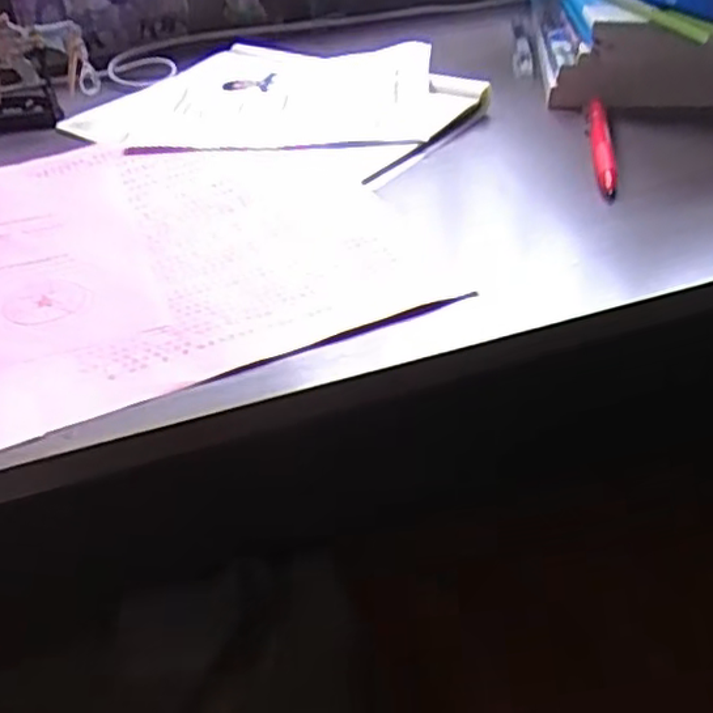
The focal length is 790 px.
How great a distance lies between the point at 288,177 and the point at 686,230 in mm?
232

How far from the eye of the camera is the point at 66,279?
0.414 meters

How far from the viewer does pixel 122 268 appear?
422mm

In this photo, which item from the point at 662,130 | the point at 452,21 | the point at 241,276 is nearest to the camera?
the point at 241,276

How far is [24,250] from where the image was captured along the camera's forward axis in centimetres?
44.3

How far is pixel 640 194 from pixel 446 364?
18.8 cm

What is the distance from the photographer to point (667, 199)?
17.98 inches

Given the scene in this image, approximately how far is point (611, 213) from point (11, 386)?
32.4cm

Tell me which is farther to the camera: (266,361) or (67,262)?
(67,262)

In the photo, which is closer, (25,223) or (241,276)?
(241,276)

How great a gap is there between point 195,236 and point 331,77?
0.219m

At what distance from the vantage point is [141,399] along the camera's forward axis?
1.104 feet

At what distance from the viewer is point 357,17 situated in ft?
2.468

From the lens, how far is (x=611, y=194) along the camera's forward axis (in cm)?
45.6

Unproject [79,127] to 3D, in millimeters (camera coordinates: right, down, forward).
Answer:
(-206, -170, 585)

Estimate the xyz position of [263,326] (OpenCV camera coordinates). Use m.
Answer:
(-0.044, -0.014, 0.372)

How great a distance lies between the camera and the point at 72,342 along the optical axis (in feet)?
1.213

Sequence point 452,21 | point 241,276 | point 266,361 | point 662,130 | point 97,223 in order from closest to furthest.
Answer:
point 266,361
point 241,276
point 97,223
point 662,130
point 452,21

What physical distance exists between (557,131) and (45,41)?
1.230 feet

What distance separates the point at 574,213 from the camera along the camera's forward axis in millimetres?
444

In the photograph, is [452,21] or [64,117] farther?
[452,21]

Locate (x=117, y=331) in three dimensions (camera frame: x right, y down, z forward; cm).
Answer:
(-11.4, -1.2, 37.4)

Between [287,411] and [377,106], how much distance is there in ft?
0.920
